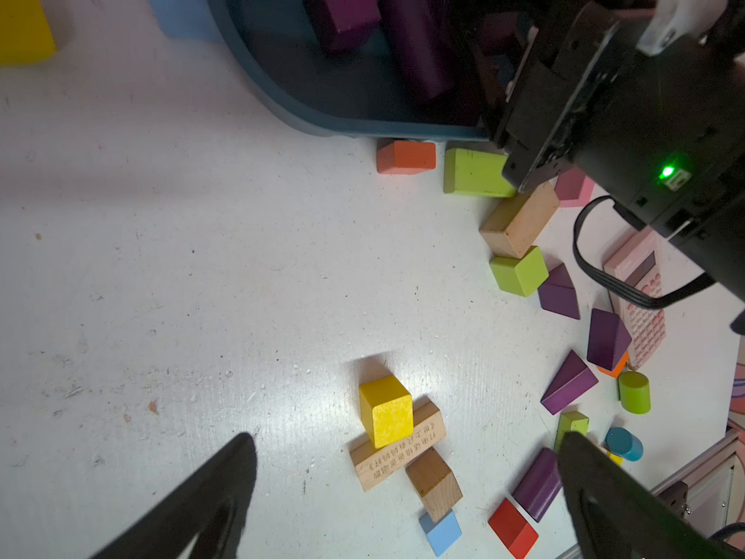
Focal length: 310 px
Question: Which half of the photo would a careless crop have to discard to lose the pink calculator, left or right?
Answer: Right.

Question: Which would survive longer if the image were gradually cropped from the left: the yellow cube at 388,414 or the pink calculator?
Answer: The pink calculator.

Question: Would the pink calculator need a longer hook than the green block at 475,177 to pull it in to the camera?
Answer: Yes.

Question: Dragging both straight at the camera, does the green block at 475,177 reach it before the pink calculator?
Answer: Yes.

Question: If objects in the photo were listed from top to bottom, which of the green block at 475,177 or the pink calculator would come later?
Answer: The pink calculator.

